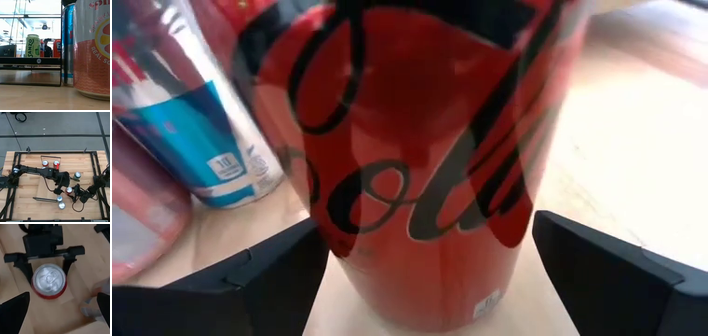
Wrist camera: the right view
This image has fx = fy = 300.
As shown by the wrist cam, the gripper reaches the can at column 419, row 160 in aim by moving up.
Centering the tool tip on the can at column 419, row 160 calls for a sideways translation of 0.8cm to the left.
